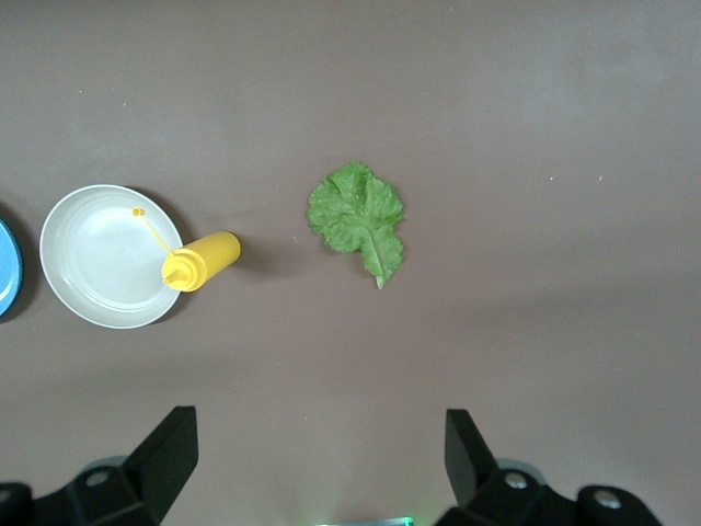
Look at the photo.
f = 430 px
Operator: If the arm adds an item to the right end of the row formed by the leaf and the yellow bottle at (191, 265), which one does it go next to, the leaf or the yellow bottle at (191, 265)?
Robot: the leaf
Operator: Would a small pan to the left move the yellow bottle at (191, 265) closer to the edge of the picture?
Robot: no
